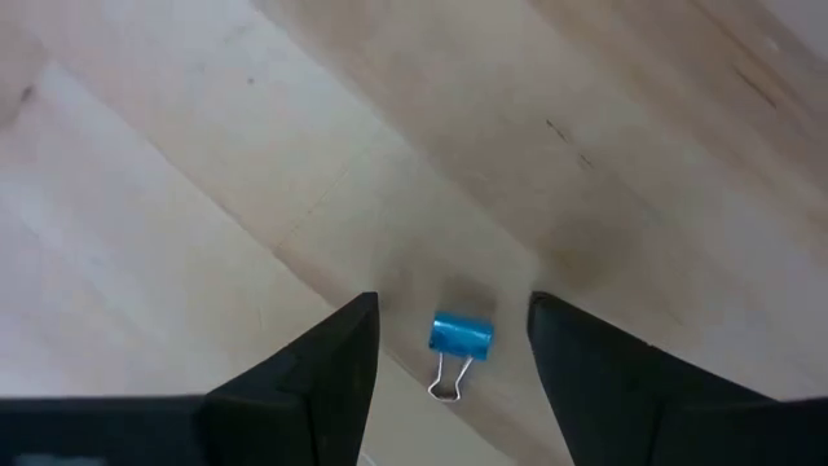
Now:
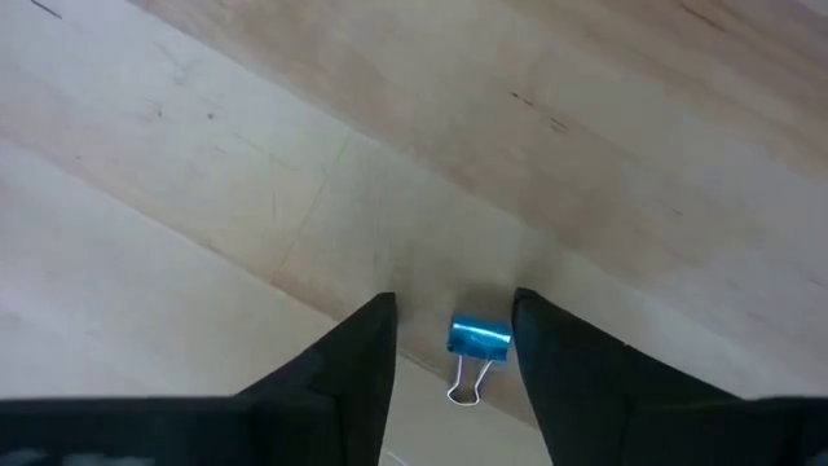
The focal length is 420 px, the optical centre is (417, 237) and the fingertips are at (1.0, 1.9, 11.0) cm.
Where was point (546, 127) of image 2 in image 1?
[574, 163]
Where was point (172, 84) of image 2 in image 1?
[222, 44]
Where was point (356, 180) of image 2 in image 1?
[375, 173]
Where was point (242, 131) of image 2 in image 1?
[278, 102]
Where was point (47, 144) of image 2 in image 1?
[90, 77]
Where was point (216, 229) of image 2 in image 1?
[232, 191]
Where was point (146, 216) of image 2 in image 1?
[168, 165]
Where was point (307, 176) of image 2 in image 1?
[330, 159]
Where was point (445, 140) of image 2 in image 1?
[469, 153]
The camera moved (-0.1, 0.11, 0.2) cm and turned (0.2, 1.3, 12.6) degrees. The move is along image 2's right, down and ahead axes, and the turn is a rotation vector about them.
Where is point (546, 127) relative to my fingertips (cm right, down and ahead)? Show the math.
Match in image 1: (574, 163)
Lens distortion: small
Corrected for the turn = (574, 163) rotated by (-0.2, -1.3, -12.6) degrees = (544, 134)
Disparity in y = 134 - 127 = 7 px, too small to triangulate
Depth by eye ~ 9.8 cm
Right of the camera = (x - centre x) * depth / focal length = (546 - 417) * 9.8 / 420 = 3.0 cm
Down from the camera = (y - centre y) * depth / focal length = (127 - 237) * 9.8 / 420 = -2.6 cm
From the fingertips = (right, down, depth) - fingertips = (3.0, -2.6, 9.8) - (1.0, 1.9, 11.0) = (2.0, -4.5, -1.2) cm
If I closed now, would that point be between the fingertips? no
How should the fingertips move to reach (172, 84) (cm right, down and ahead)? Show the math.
Match in image 1: (222, 44)
Lens distortion: small
Corrected for the turn = (222, 44) rotated by (-0.2, -1.3, -12.6) degrees = (173, 92)
Disparity in y = 92 - 84 = 8 px, too small to triangulate
Depth by eye ~ 9.8 cm
Right of the camera = (x - centre x) * depth / focal length = (172 - 417) * 9.8 / 420 = -5.7 cm
Down from the camera = (y - centre y) * depth / focal length = (84 - 237) * 9.8 / 420 = -3.6 cm
From the fingertips = (right, down, depth) - fingertips = (-5.7, -3.6, 9.8) - (1.0, 1.9, 11.0) = (-6.7, -5.5, -1.2) cm
If I closed now, would that point be between the fingertips? no
